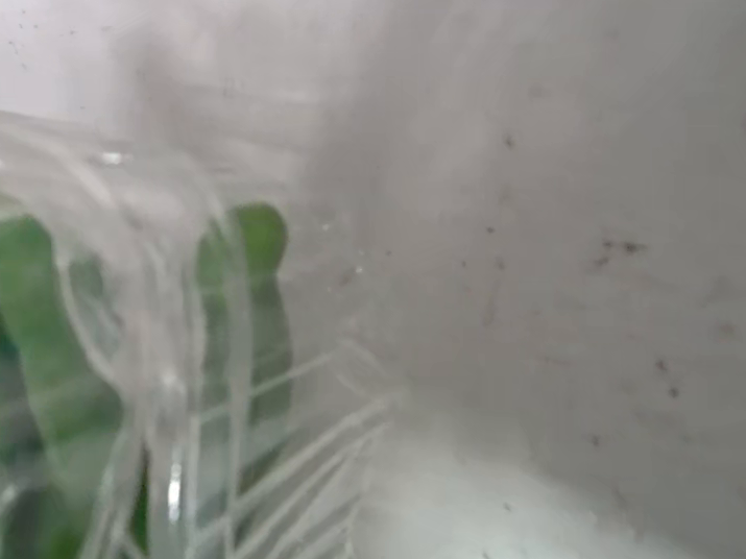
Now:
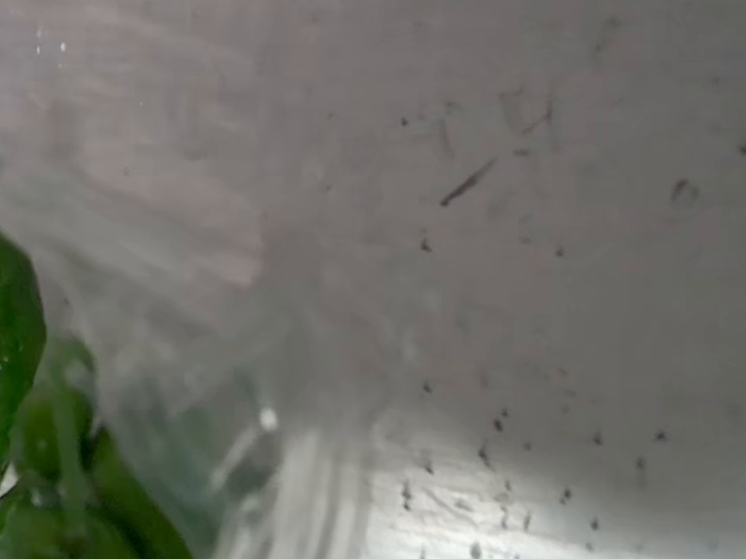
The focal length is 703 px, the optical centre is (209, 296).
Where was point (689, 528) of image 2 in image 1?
out of view
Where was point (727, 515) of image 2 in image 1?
out of view
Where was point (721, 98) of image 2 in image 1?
out of view
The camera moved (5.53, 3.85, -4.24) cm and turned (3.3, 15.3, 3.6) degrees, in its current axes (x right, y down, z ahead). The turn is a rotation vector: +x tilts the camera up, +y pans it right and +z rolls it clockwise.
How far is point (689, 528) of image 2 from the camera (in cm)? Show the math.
Same point in image 1: out of view, so can't triangulate
Depth by eye: about 11.5 cm
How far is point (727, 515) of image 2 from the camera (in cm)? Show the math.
Same point in image 1: out of view, so can't triangulate
Depth by eye: about 11.2 cm
